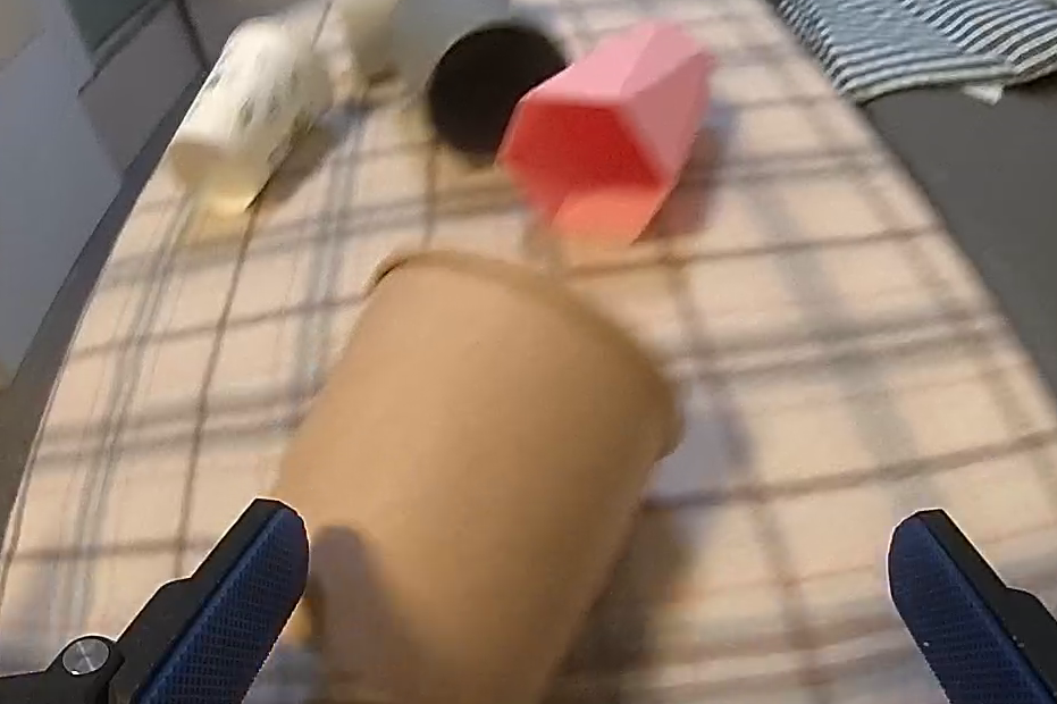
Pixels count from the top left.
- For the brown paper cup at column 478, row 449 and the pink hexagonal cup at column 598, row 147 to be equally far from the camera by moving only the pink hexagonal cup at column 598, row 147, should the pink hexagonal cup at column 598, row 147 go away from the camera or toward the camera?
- Toward the camera.
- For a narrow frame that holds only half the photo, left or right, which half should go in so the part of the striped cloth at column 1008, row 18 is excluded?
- Left.
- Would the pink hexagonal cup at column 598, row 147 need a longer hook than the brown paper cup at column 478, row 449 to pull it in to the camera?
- Yes.
